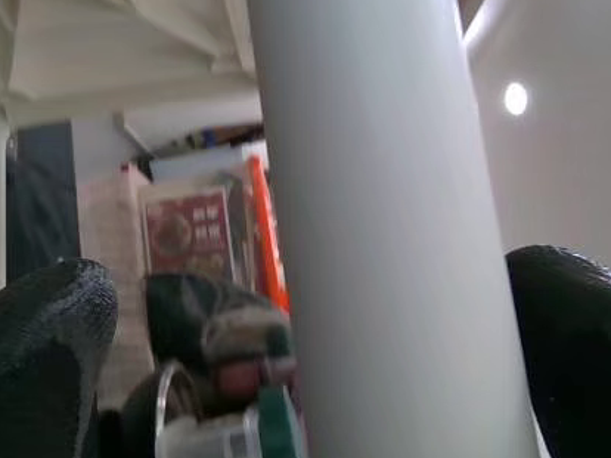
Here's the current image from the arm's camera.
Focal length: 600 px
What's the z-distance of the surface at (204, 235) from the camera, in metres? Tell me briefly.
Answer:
The distance from the camera to the surface at (204, 235) is 1.20 metres.
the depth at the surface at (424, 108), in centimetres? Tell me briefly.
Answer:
From where the picture was taken, the surface at (424, 108) is about 8 centimetres away.
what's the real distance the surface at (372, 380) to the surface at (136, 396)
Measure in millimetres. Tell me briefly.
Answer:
Taking depth into account, the surface at (372, 380) and the surface at (136, 396) are 924 millimetres apart.
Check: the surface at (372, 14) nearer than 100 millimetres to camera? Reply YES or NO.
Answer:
YES
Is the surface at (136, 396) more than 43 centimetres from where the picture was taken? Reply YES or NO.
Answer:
YES
